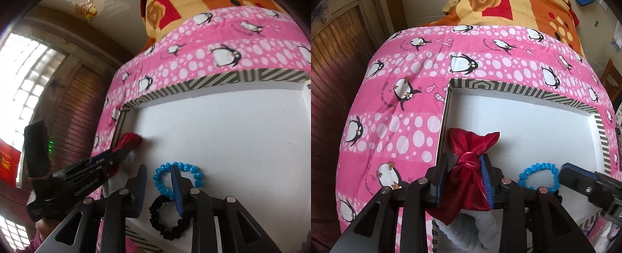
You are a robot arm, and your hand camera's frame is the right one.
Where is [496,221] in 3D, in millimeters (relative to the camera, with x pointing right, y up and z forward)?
(39, -119, 121)

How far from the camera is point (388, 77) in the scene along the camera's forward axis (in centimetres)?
18.6

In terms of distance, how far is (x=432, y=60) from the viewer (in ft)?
0.694

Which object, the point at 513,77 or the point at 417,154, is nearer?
the point at 417,154

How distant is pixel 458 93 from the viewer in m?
0.185

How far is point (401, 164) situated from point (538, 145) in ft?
0.639

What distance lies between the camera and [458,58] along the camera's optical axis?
0.218 meters

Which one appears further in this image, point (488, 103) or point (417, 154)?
point (488, 103)

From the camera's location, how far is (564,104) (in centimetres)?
18.2

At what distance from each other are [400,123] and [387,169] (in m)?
0.069

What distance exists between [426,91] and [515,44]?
0.752 feet

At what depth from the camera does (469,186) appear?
94mm

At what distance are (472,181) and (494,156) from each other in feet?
0.216

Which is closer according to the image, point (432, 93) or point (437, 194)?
point (437, 194)

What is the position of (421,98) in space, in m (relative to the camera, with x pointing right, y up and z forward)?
(-0.071, 0.044, 0.185)

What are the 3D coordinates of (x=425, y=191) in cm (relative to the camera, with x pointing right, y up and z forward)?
(-2.6, -4.2, 7.1)

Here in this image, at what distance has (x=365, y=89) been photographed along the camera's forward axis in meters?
0.177

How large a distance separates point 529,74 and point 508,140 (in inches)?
5.89

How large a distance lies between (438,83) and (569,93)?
29.1 centimetres

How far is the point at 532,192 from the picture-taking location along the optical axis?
6.9cm

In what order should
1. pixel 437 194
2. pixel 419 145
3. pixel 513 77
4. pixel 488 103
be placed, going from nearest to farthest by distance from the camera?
pixel 437 194
pixel 419 145
pixel 488 103
pixel 513 77

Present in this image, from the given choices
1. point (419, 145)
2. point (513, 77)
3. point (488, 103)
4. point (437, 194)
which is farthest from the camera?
point (513, 77)

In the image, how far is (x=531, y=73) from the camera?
0.708ft
